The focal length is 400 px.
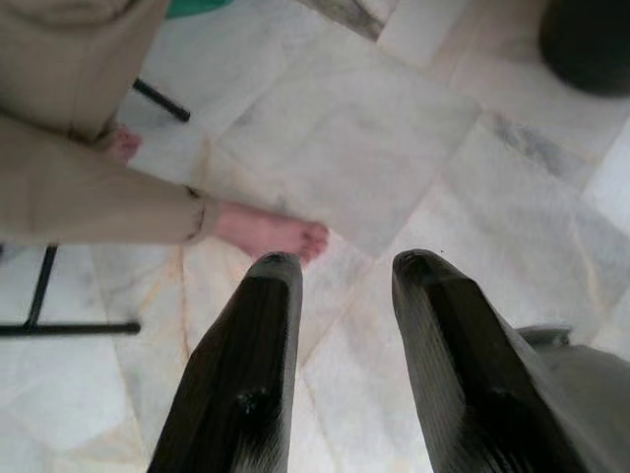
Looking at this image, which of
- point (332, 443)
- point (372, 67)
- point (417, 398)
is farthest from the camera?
point (372, 67)

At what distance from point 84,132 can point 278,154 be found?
0.364 metres

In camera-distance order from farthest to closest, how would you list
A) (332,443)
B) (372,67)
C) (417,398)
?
1. (372,67)
2. (332,443)
3. (417,398)

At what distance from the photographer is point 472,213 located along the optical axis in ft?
2.133

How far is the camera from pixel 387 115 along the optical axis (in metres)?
0.707

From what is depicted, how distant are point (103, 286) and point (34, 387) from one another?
23.5 centimetres

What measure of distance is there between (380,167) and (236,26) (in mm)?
446

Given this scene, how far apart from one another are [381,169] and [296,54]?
0.972ft

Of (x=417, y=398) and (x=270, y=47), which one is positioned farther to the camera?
(x=270, y=47)

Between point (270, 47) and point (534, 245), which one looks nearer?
point (534, 245)

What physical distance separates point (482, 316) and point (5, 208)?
0.393 meters

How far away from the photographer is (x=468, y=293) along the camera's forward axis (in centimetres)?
7.1

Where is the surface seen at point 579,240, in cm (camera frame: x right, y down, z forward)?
(40.1, 1.1, 61.7)

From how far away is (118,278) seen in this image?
75.3 cm

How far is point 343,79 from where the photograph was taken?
73.9 centimetres

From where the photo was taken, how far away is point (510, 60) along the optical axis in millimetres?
712

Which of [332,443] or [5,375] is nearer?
[332,443]

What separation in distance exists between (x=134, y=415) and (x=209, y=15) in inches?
31.92

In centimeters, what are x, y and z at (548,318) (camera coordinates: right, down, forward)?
(34.6, 12.9, 60.3)

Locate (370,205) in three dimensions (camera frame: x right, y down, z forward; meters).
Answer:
(0.087, -0.048, 0.679)

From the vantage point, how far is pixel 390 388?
0.618 metres

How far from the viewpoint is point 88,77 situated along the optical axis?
0.336 metres

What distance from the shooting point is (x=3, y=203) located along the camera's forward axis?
1.081ft
